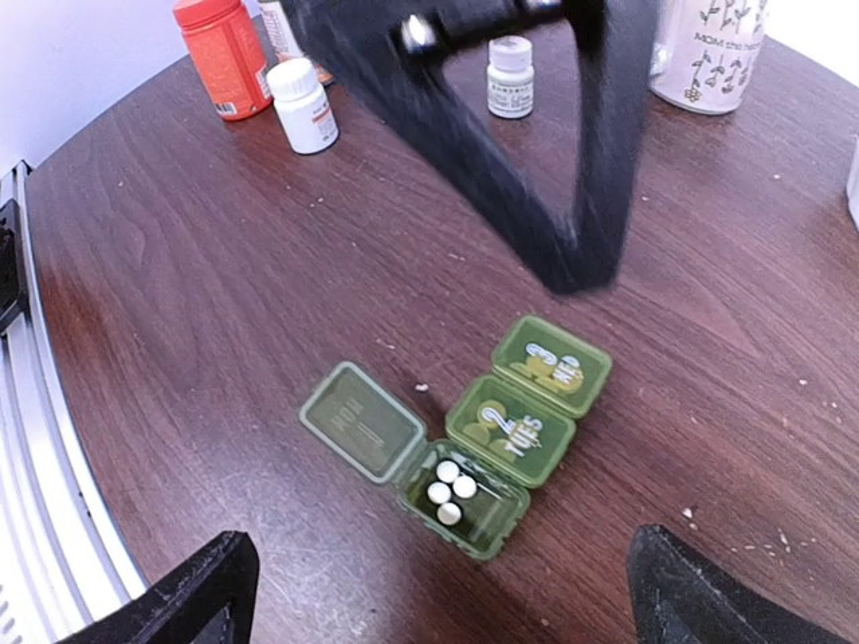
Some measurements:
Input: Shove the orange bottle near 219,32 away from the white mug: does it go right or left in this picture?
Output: left
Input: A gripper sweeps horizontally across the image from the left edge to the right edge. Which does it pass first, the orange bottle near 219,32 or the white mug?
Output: the orange bottle
